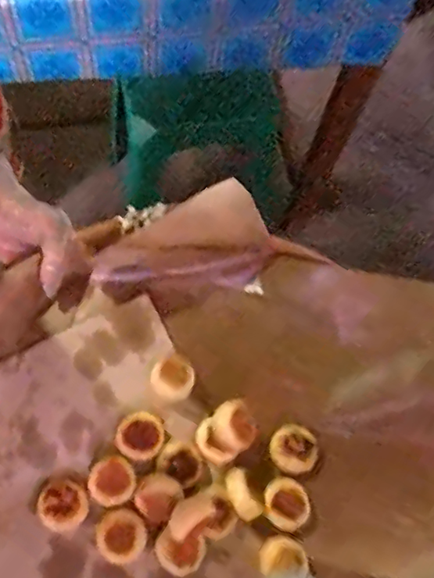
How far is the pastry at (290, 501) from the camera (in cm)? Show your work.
Endpoints: (287, 477), (287, 532)
True size: about 4.8 cm
Apparent size = 532 - 477 = 55 px
Focal length: about 550 px
Depth = focal length * true size / apparent size = 550 * 4.8 / 55 = 48.0 cm
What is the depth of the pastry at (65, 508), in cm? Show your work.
Endpoints: (62, 477), (62, 533)
True size: about 4.7 cm
Apparent size = 533 - 477 = 56 px
Depth = focal length * true size / apparent size = 550 * 4.7 / 56 = 46.2 cm
